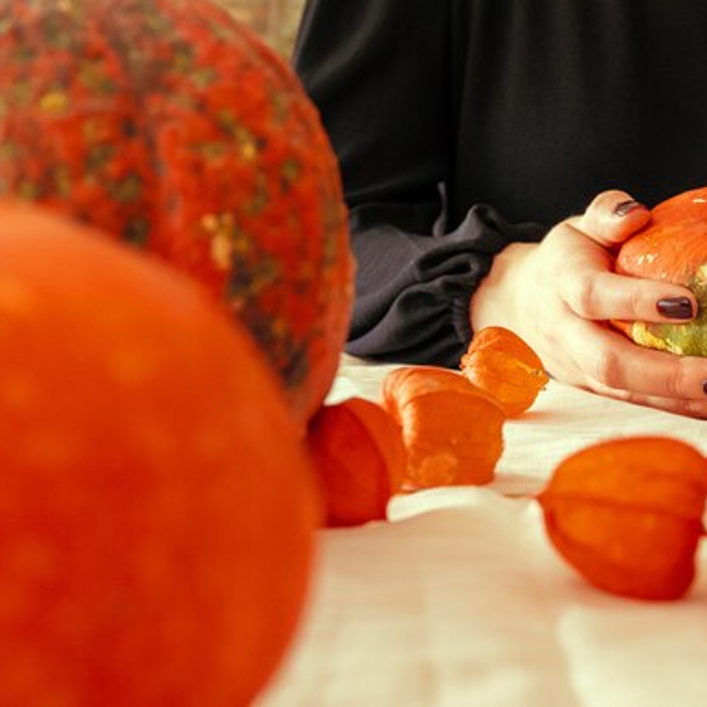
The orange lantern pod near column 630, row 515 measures 5.2 centimeters across.
